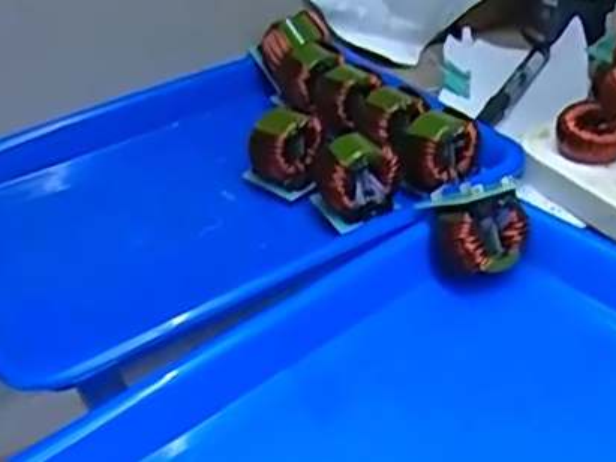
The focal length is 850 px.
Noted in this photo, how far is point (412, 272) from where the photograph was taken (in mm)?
468

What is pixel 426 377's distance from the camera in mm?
428

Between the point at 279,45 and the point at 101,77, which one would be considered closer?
the point at 279,45

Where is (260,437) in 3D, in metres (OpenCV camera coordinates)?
(-0.022, 0.096, 0.399)

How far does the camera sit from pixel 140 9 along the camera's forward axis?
67.7 cm

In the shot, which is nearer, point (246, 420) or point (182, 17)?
point (246, 420)

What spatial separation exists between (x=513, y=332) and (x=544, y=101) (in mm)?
272

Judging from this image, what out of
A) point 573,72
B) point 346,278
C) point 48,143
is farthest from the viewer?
point 573,72

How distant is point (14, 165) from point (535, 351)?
0.38 m

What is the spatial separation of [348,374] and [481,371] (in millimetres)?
67

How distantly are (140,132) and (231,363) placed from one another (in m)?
0.28

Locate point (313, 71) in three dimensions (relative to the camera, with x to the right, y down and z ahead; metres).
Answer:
(0.004, -0.114, 0.608)

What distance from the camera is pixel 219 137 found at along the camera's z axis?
2.216 feet

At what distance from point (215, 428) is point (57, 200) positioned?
0.30 m

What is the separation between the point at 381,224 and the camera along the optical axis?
47.7 cm

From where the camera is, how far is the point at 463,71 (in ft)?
2.20

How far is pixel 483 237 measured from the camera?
0.45 metres

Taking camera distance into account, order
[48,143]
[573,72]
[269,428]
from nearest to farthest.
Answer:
[269,428] < [48,143] < [573,72]

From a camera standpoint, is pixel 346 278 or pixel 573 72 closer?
pixel 346 278

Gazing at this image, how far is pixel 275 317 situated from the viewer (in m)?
0.42

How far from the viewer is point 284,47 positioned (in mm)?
645

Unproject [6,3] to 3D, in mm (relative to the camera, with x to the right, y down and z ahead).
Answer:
(-205, -155, 582)

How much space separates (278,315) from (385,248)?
7.8cm
